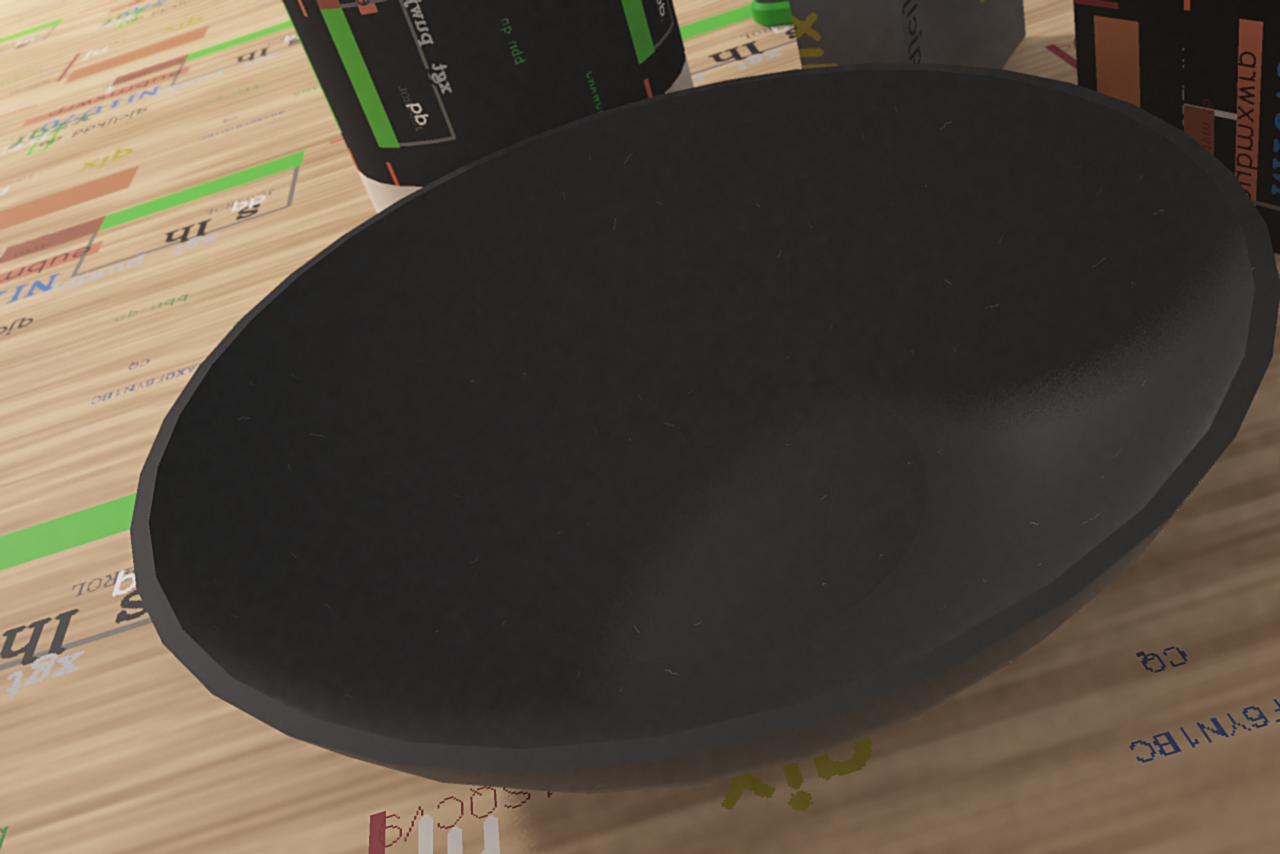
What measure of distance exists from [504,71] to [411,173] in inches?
1.38

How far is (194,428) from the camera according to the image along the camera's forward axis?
0.21 meters

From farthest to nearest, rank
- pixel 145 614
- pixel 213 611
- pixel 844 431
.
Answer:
pixel 145 614, pixel 844 431, pixel 213 611

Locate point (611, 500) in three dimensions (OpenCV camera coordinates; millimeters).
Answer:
(-5, 14, 224)

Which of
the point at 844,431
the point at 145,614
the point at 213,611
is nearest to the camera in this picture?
the point at 213,611

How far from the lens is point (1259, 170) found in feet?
0.75

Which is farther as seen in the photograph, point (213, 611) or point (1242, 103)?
point (1242, 103)

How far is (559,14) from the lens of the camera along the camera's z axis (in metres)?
0.25

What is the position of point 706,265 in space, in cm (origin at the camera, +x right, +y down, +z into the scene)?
(1.4, -3.5, 25.8)

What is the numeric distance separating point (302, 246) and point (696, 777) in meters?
0.28

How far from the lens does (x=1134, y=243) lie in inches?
7.64

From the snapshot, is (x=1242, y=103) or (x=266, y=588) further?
(x=1242, y=103)

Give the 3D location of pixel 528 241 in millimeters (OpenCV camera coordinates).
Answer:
(-24, -40, 260)

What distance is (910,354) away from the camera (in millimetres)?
231

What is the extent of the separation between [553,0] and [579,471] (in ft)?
0.33

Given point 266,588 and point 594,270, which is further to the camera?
point 594,270

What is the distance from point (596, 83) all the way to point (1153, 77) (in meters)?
0.12

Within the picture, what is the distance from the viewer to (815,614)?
0.618 feet

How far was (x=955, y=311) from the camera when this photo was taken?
0.23 metres

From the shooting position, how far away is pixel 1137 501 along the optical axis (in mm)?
154

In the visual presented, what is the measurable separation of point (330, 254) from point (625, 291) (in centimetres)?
6.2

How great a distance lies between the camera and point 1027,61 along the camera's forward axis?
13.13 inches

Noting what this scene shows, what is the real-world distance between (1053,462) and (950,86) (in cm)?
8.2
